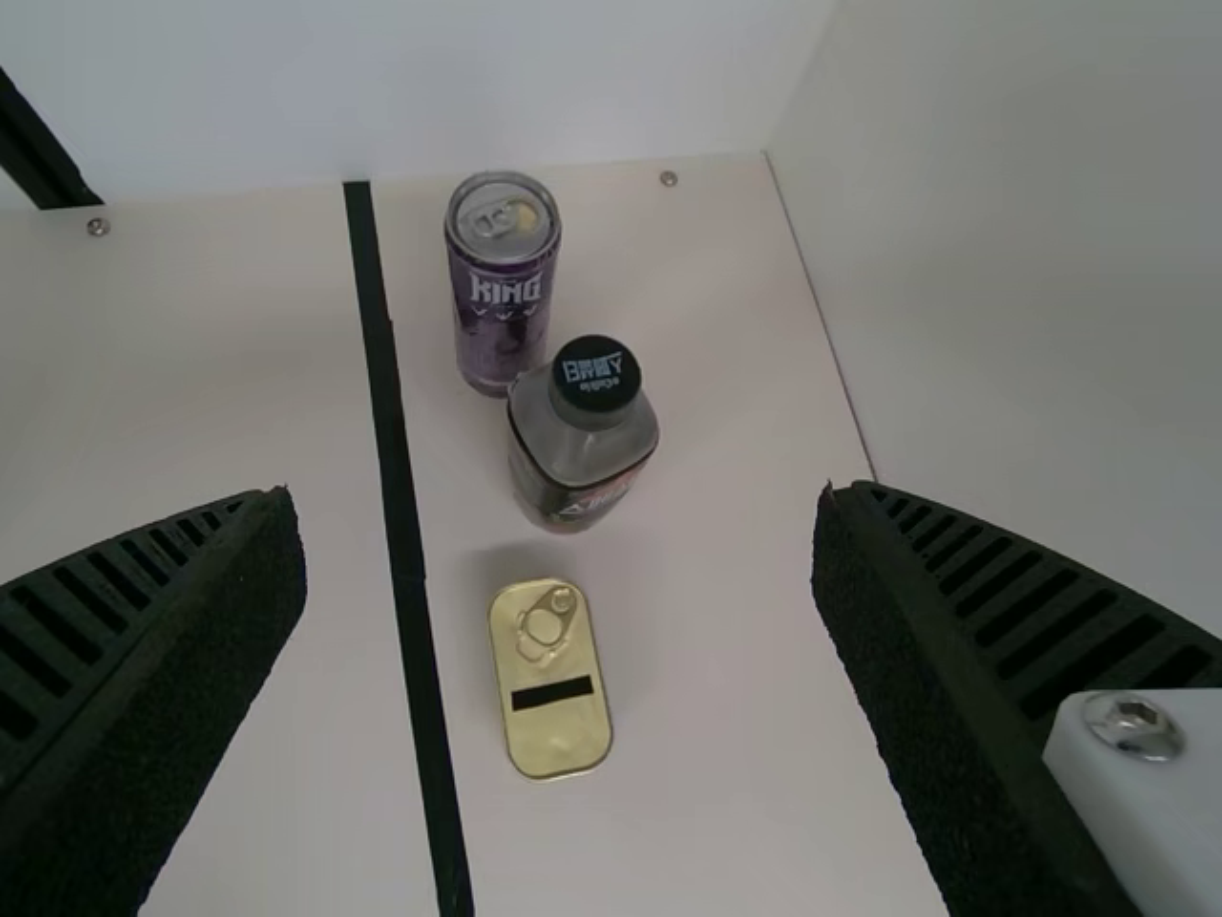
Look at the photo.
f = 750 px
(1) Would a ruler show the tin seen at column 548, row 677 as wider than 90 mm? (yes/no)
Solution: no
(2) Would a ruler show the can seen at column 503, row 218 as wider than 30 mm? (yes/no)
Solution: yes
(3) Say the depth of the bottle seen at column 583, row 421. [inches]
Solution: Maybe 12.9 in.
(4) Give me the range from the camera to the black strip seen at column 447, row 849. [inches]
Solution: It's about 15.7 in away.
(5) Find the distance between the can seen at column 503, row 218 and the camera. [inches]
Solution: I'd say 14.2 in.
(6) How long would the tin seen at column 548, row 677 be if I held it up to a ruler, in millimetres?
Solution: It comes to about 100 mm.
